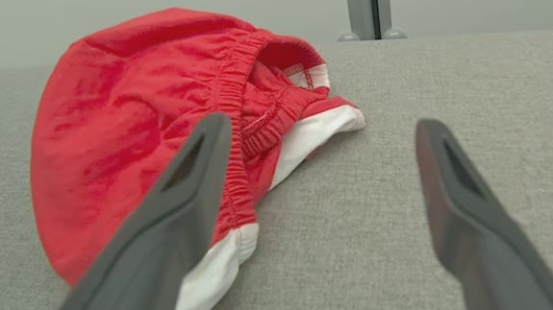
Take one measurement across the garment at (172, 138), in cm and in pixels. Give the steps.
Real size ≈ 16.4 cm
Edge pixels: (60, 275), (263, 29)
Size in the image = √((263 − 60)² + (275 − 29)²) = 319 px
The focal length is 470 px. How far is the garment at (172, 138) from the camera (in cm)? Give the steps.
Distance from the camera = focal length × real size ÷ size in the image = 470 × 16.4 ÷ 319 = 24.2 cm
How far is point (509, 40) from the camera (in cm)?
39.0
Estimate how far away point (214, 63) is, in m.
0.265
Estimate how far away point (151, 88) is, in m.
0.240
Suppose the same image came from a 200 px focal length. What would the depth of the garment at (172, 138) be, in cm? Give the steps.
Distance from the camera = focal length × real size ÷ size in the image = 200 × 16.4 ÷ 319 = 10.3 cm
